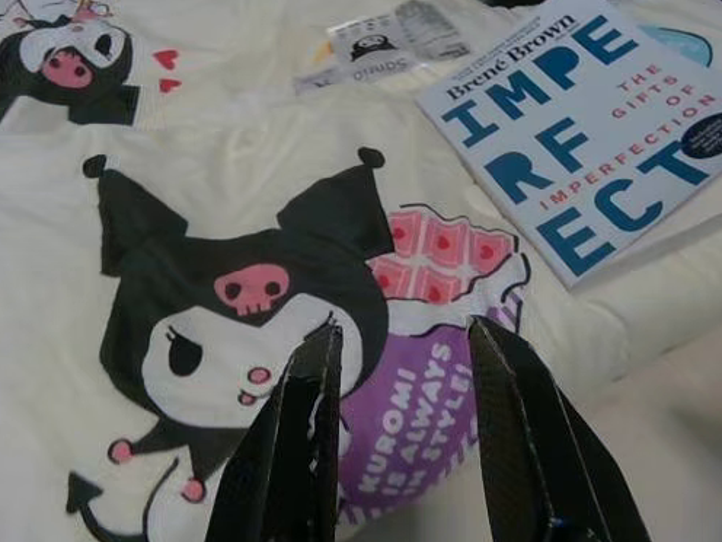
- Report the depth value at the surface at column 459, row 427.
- The surface at column 459, row 427 sits about 0.291 m away.
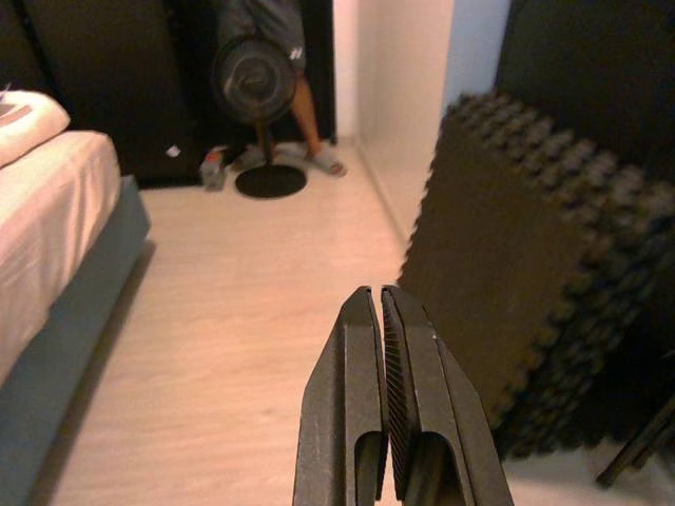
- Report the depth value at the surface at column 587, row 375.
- The surface at column 587, row 375 sits about 0.729 m away.
